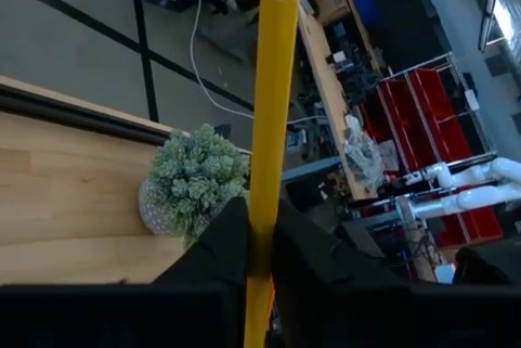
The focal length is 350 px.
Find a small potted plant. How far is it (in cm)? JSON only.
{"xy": [194, 179], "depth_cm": 39.4}
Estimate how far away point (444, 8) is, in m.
4.333
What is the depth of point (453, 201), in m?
1.990
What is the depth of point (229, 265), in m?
0.065
